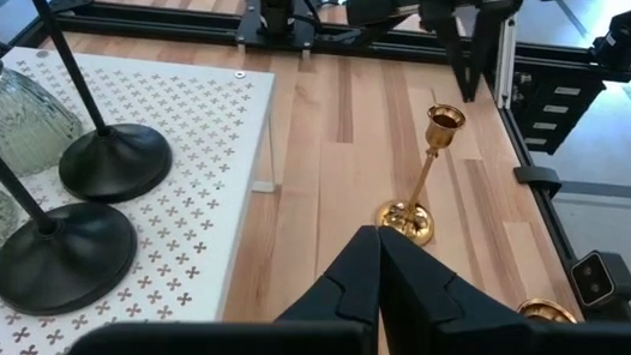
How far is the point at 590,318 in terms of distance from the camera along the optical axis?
39.1cm

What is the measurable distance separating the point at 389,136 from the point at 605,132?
7.532ft

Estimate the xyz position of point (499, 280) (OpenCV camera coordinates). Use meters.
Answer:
(0.211, 0.117, 0.428)

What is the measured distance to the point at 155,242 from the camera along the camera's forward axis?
0.257m

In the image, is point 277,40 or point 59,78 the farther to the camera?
point 277,40

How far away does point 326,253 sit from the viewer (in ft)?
1.442

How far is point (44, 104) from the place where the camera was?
28.3 cm

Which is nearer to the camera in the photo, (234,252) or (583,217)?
(234,252)

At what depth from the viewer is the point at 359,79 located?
685mm

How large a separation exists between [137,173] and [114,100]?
104mm

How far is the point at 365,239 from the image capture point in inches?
3.71

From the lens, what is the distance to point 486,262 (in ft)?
1.453

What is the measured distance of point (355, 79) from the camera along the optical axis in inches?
26.92

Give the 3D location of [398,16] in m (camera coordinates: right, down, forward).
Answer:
(0.073, -0.141, 0.335)

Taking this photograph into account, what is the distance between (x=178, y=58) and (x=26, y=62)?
0.328 metres

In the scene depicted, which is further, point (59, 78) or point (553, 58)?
point (553, 58)

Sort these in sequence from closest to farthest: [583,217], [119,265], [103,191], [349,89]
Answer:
[119,265]
[103,191]
[349,89]
[583,217]

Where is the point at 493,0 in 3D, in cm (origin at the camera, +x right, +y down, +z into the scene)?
(14.5, -14.4, 30.4)

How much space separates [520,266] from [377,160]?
22.8 cm

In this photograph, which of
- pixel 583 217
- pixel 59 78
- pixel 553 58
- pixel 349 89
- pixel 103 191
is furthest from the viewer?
pixel 583 217

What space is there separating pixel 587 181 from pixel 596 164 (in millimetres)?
178

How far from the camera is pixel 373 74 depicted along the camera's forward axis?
2.289 ft

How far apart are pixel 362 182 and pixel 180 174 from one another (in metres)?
0.274
